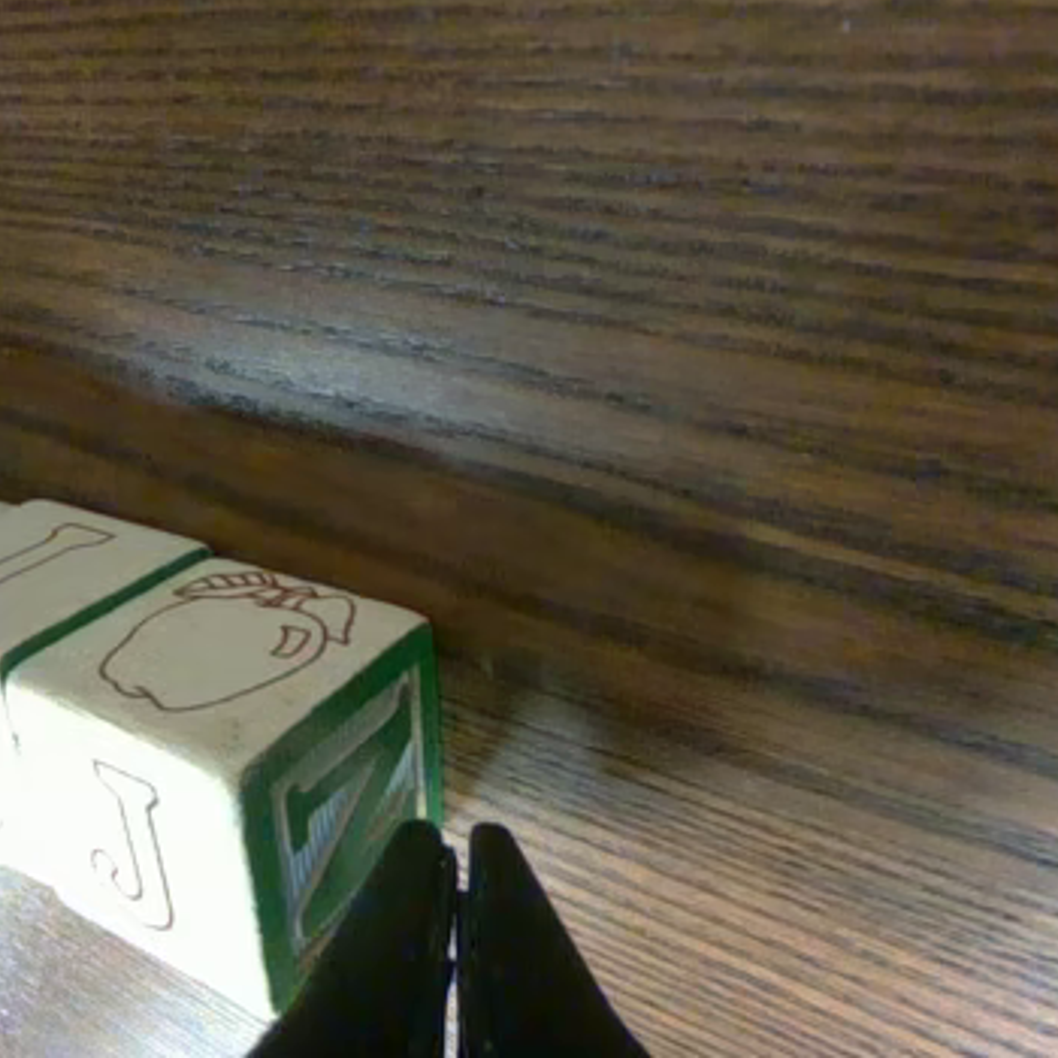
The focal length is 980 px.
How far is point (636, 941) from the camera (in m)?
0.104
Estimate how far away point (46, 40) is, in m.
0.102
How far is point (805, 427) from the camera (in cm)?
7.5
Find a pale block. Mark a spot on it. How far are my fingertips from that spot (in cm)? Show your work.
Where the fingertips would meet: at (445, 870), depth ≈ 9.5 cm
Pale block: at (225, 714), depth ≈ 8.5 cm
Forward = object depth - fingertip depth = 8.5 - 9.5 = -1.0 cm
Right of the fingertips ≈ -1.9 cm
Down from the fingertips ≈ -1.7 cm
Total distance = sqrt(forward^2 + right^2 + down^2) = sqrt((-1.0)^2 + (-1.9)^2 + (-1.7)^2) = 2.7 cm
